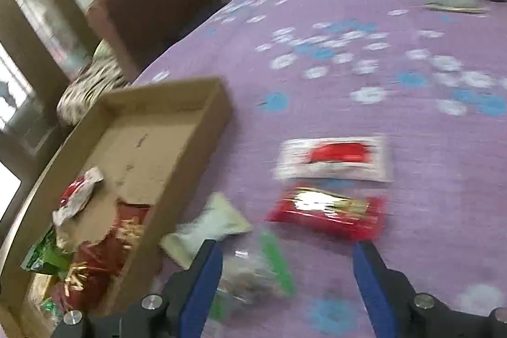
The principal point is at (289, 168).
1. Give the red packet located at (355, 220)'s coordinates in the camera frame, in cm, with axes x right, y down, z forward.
[3.6, 2.6, 14.9]
